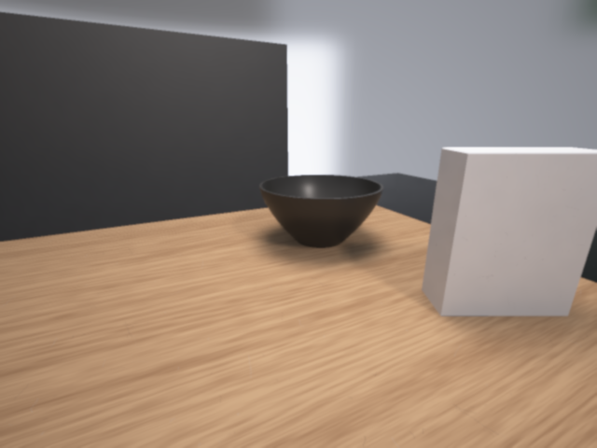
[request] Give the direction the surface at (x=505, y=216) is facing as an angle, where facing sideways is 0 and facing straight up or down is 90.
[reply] 0°.
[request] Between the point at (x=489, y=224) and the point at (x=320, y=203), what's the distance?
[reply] 0.15 metres.
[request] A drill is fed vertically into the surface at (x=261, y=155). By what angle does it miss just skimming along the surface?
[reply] 0°.
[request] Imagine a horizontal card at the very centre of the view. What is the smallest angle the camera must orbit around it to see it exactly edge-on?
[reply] 18°.
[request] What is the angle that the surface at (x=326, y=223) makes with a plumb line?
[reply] 31°.
